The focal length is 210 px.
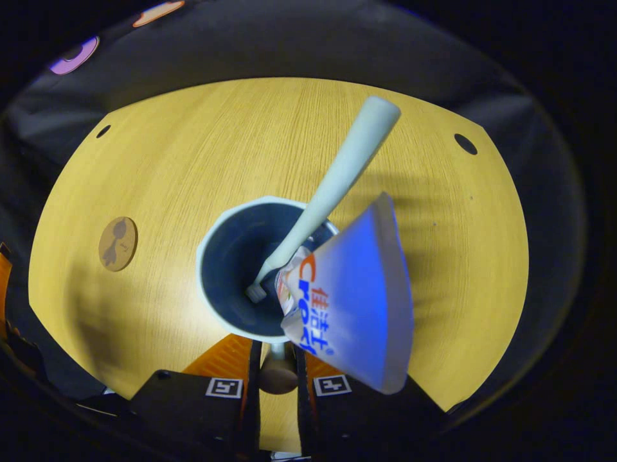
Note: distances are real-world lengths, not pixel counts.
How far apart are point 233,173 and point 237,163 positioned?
0.02 m

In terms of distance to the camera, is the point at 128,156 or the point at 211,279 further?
the point at 128,156

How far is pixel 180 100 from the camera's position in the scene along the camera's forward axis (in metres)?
0.28

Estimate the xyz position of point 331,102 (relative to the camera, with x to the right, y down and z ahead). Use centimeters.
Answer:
(4.7, -23.3, 27.1)

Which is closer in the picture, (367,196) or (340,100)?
(367,196)

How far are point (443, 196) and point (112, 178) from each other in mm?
508

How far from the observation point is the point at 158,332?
15.8cm

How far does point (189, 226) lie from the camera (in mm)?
199

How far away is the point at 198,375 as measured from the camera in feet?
0.20

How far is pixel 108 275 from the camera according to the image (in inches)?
6.73

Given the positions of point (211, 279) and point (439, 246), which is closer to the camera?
point (211, 279)

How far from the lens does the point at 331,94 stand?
11.05 inches

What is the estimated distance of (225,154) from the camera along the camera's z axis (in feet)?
0.76

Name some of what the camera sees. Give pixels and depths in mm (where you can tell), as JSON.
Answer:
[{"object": "coaster", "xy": [118, 243], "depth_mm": 183}, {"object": "toothpaste", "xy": [358, 301]}, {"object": "cup", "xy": [214, 256], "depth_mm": 103}, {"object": "toothbrush", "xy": [336, 176]}]

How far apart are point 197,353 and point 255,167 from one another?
248mm

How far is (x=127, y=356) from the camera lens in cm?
13.7

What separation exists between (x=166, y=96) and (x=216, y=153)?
0.33m

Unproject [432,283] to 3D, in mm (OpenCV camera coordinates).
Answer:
(137, 61, 186)
